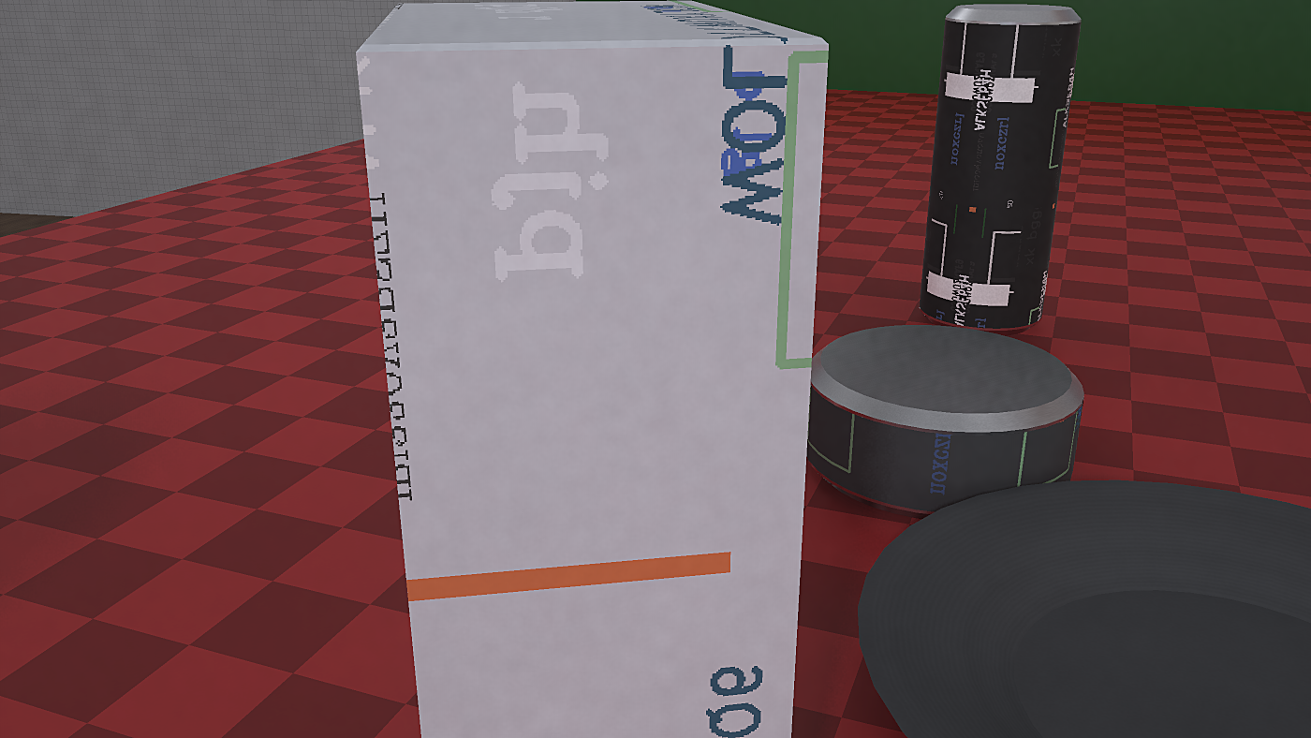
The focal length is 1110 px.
<question>Distance between the point at (x=1141, y=379) and the can at (x=939, y=416) please
No need to be exact. Tell me briefly.</question>
<answer>I get 16 cm.</answer>
<question>Would you say the can at (x=939, y=416) lies more than 40 cm from where the camera is?</question>
<answer>No</answer>
<question>Looking at this photo, is the point at (x=1104, y=207) or the point at (x=647, y=664) farther from where the picture was taken? Tell me briefly.</question>
<answer>The point at (x=1104, y=207) is the more distant one.</answer>
<question>How far back from the lens is the point at (x=656, y=617)? No need to be exact. Tell me briefly.</question>
<answer>Maybe 17 cm.</answer>
